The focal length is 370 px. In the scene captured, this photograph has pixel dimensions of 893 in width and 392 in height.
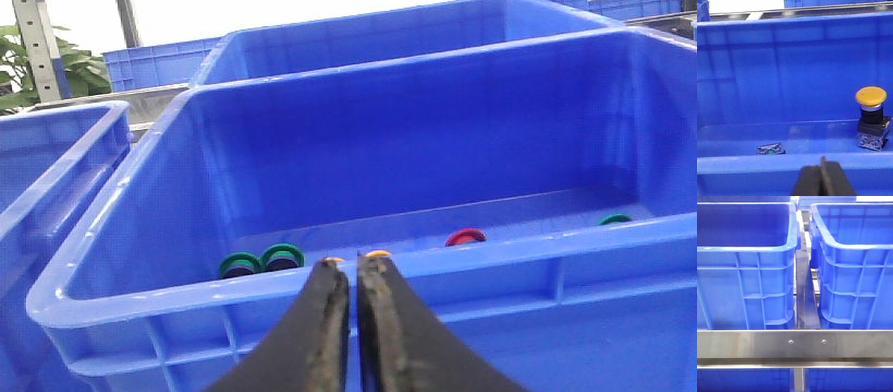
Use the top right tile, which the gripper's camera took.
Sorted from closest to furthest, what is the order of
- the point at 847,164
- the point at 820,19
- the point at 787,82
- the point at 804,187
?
1. the point at 804,187
2. the point at 847,164
3. the point at 820,19
4. the point at 787,82

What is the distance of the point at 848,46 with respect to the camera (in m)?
0.50

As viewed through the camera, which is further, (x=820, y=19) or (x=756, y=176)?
(x=820, y=19)

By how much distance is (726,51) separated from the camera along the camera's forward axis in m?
0.52

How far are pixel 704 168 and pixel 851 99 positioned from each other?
0.35 m

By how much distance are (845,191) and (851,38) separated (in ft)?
1.37

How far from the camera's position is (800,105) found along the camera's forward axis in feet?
1.79

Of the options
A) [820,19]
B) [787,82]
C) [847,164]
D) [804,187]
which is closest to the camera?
[804,187]

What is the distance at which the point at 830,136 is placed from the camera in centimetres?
52.0

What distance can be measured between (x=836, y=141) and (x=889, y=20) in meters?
0.18

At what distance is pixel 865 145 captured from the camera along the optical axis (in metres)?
0.49

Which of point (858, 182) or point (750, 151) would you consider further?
point (750, 151)

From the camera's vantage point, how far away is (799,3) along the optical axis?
151.9cm

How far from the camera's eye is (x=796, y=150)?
50.3 centimetres

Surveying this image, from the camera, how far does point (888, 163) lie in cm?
20.6

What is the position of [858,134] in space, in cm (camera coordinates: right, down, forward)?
(8.3, 4.8, 48.7)

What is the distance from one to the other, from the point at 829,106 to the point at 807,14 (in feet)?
2.23

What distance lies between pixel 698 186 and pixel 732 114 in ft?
1.12

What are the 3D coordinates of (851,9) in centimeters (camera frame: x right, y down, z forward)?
(17.6, -27.8, 115.1)

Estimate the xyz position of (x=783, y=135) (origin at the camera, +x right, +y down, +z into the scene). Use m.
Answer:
(-0.016, 0.053, 0.535)

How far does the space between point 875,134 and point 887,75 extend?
0.301ft

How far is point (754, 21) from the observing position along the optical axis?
0.50m

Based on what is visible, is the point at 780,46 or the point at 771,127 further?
the point at 771,127
